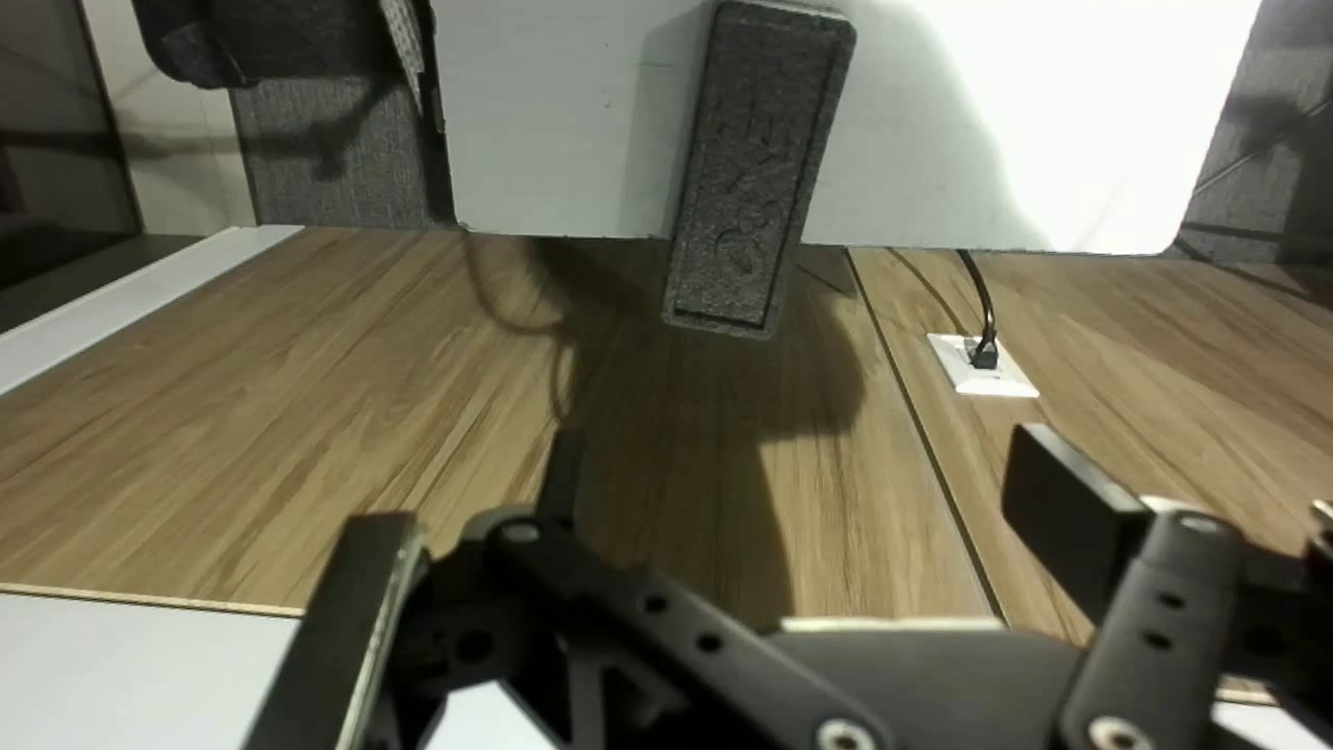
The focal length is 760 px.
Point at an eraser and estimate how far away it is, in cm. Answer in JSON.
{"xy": [752, 166], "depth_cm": 30.0}
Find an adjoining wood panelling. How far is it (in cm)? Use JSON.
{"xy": [312, 343], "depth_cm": 90.1}
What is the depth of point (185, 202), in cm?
135.5
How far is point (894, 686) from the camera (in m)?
0.086
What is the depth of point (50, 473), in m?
0.654
